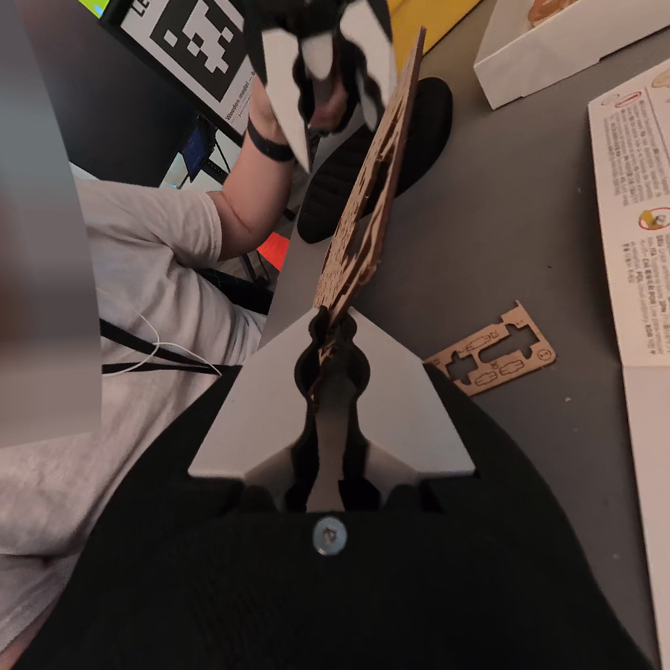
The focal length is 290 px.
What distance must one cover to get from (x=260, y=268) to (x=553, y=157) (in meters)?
2.48

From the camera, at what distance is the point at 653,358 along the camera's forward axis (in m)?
0.10

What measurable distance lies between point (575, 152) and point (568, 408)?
132 millimetres

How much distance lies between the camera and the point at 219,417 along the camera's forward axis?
77mm

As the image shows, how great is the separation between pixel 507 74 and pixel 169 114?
1789 mm

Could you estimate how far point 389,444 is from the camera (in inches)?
2.76

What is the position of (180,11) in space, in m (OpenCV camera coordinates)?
(-0.313, -0.654, 0.582)

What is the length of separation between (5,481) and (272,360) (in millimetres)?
303

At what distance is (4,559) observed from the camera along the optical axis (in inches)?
9.14

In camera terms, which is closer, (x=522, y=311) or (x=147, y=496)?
(x=147, y=496)

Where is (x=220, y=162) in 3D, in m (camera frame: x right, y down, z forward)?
(-0.763, -1.150, 1.923)

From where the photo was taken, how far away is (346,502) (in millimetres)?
162

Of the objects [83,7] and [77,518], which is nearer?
[77,518]

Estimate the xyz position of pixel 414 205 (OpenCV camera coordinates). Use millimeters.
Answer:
(62, -101, 226)

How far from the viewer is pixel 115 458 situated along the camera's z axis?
28.3cm

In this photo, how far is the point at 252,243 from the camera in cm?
47.6

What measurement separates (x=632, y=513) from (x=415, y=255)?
161mm

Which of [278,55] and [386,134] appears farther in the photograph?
[278,55]

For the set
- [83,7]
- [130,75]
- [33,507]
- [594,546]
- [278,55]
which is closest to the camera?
[594,546]

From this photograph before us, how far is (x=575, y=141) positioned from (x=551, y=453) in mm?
158

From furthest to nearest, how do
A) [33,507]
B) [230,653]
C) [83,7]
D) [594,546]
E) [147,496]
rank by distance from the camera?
[83,7], [33,507], [594,546], [147,496], [230,653]

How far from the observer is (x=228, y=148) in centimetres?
230.2

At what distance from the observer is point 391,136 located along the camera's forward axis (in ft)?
0.41
